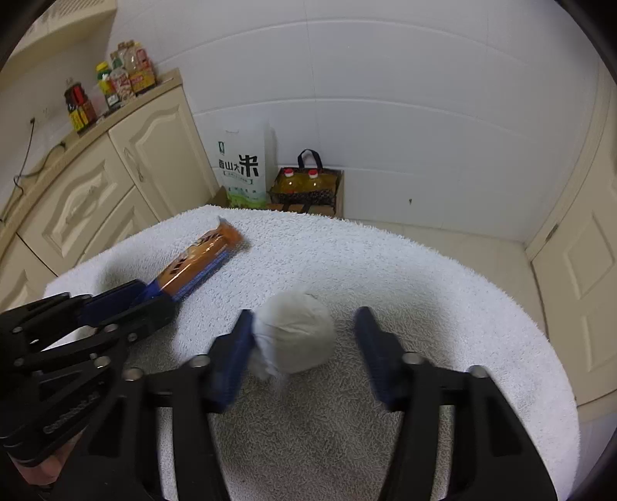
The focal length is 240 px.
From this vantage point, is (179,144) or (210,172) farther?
(210,172)

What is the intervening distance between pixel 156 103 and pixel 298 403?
97.6cm

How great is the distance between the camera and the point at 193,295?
0.14 meters

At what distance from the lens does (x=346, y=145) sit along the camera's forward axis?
0.82m

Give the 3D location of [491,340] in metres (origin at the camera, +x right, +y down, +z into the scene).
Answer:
(0.110, 0.050, 0.098)

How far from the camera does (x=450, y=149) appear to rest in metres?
0.70

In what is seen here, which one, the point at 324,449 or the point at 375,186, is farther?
the point at 375,186

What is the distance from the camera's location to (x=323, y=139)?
0.82m

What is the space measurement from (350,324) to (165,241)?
0.486ft

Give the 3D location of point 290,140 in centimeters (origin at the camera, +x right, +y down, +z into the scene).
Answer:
(-4.5, -44.4, 85.4)

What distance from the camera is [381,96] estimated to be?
0.64 meters

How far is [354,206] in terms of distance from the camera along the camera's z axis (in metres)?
1.05

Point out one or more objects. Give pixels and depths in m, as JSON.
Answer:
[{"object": "crumpled white paper ball", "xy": [295, 335], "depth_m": 0.096}]

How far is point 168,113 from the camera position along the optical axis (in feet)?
2.28

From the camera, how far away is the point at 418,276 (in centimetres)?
13.0

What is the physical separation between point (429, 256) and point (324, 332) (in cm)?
8.8

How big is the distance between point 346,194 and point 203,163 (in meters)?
0.68
